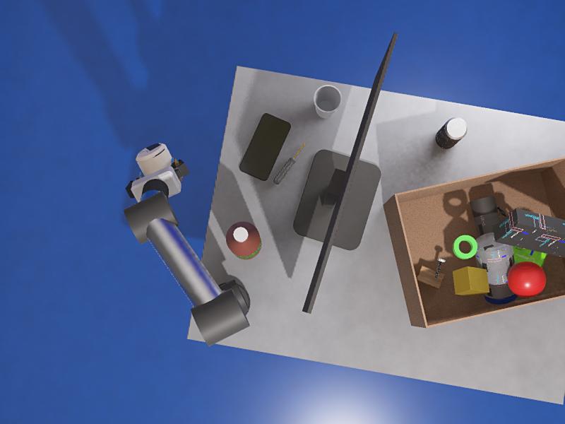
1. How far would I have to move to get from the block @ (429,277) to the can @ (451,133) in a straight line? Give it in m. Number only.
0.35
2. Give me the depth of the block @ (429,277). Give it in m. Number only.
2.12
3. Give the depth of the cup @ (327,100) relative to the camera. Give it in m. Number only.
2.20
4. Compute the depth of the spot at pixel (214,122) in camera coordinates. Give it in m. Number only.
2.89
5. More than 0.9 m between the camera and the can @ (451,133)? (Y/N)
Y.
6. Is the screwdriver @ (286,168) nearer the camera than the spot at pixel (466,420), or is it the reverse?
screwdriver @ (286,168)
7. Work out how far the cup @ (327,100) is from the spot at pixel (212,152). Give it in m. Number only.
0.76
